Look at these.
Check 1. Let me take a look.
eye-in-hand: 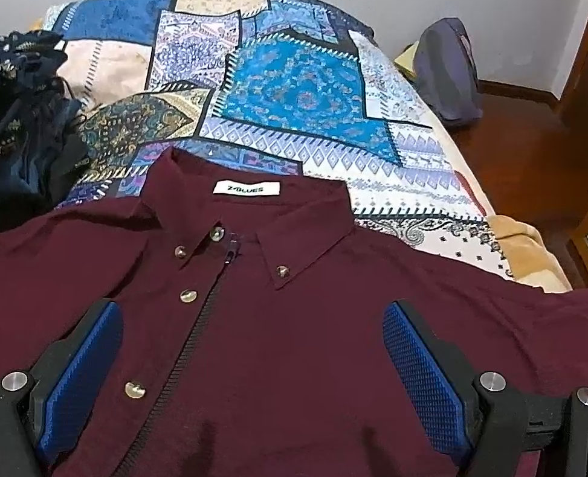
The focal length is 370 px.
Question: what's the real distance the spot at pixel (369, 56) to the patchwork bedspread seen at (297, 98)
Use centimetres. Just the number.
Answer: 21

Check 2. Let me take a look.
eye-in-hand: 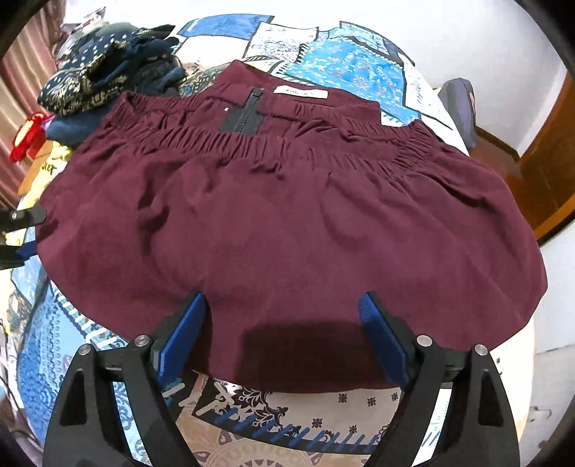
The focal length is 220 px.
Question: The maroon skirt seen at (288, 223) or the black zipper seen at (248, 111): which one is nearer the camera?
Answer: maroon skirt

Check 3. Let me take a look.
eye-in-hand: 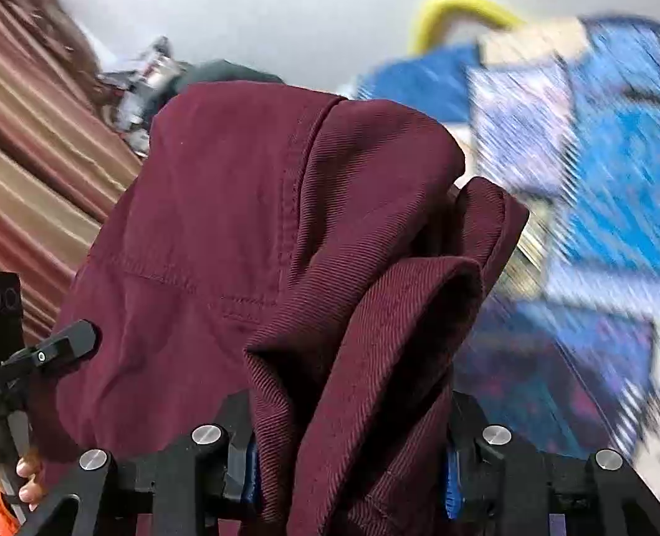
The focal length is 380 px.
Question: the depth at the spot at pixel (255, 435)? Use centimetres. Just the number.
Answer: 8

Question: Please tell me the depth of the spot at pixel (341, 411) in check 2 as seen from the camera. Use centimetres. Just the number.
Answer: 9

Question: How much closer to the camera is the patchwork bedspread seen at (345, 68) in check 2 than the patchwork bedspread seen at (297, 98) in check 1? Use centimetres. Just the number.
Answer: 22

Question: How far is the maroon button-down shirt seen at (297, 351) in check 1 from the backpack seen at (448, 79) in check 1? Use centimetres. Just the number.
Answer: 142

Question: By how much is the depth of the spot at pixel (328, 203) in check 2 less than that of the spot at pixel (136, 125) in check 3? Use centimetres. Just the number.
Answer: 156

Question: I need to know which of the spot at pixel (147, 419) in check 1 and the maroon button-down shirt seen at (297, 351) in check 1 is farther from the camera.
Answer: maroon button-down shirt seen at (297, 351) in check 1

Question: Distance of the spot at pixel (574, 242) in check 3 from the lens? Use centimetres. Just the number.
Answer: 33

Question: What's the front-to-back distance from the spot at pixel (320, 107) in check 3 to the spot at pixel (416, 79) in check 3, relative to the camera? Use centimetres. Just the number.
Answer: 49

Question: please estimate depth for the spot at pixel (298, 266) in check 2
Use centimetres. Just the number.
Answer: 11

